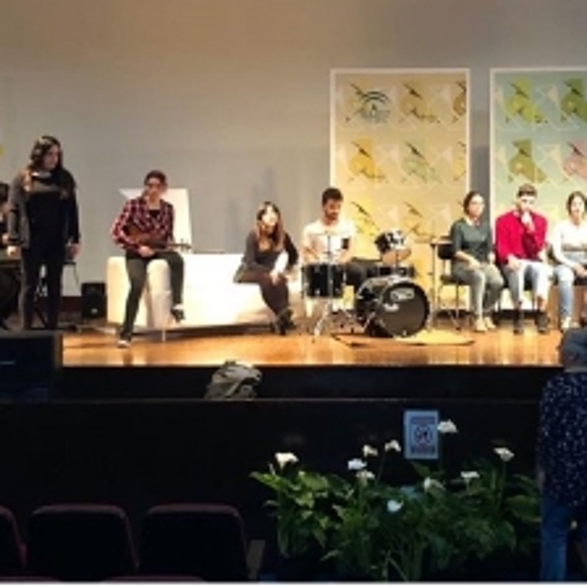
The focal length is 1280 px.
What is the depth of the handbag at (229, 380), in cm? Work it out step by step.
Edge pixels: (209, 379), (261, 379)
Physical size ≈ 27.8 cm
Apparent size = 261 - 209 = 52 px
Distance = focal length * physical size / apparent size = 1280 * 27.8 / 52 = 684.3 cm
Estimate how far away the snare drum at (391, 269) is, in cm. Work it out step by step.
Edge pixels: (367, 270), (416, 270)
Physical size ≈ 35.9 cm
Apparent size = 416 - 367 = 49 px
Distance = focal length * physical size / apparent size = 1280 * 35.9 / 49 = 937.8 cm
